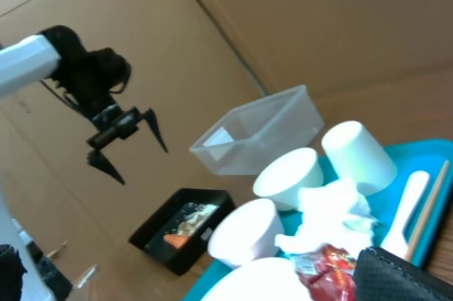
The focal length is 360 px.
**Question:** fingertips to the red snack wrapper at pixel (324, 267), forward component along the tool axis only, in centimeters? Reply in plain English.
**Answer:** Along the gripper's pointing direction, the red snack wrapper at pixel (324, 267) lies ahead of the fingertips by 20.4cm.

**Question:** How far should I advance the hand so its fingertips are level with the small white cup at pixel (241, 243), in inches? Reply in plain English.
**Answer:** Along the gripper's pointing direction, the small white cup at pixel (241, 243) lies ahead of the fingertips by 13.2in.

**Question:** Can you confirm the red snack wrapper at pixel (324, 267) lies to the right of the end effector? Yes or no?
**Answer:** yes

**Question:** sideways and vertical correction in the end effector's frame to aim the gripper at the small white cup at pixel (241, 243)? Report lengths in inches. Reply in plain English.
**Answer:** The alignment correction needed for the small white cup at pixel (241, 243) in the tool frame is 2.9in to the right and 11.4in down.

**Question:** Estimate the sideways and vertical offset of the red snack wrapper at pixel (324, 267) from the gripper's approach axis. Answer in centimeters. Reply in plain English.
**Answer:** Aligning the claw with the red snack wrapper at pixel (324, 267) in the tool frame takes 13.8cm to the right and 20.5cm down.

